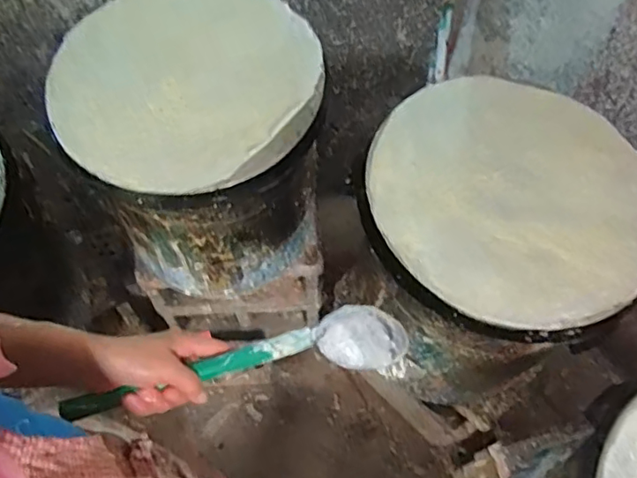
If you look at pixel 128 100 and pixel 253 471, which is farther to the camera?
pixel 253 471

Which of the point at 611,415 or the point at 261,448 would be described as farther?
the point at 261,448

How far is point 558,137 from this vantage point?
781 millimetres

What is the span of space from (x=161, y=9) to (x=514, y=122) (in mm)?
551

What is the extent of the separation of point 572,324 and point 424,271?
0.590 ft

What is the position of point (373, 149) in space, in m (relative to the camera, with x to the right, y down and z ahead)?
(0.074, -0.120, 0.766)

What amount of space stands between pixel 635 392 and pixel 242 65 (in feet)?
2.134

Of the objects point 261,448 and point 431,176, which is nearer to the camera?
point 431,176

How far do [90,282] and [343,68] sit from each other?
0.736m

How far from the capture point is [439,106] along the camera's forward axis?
2.604 ft

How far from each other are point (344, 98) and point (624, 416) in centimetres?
99.7

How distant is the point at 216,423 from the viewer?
4.665ft

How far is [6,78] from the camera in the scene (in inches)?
44.73

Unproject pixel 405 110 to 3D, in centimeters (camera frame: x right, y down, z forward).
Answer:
(12.3, -18.2, 80.6)

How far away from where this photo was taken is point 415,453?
4.530 ft

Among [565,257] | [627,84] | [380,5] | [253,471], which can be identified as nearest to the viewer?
[565,257]

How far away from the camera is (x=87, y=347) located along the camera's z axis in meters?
0.481

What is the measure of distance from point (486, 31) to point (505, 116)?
24.60 inches

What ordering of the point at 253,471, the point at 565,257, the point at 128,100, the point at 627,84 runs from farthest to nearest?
the point at 253,471, the point at 627,84, the point at 128,100, the point at 565,257

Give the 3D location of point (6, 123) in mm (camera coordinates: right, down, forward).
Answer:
(-677, -252, 1238)

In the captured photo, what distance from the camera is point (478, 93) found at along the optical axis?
2.626ft

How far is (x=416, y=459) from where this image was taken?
1.375 metres

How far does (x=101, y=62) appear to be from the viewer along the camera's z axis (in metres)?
0.838
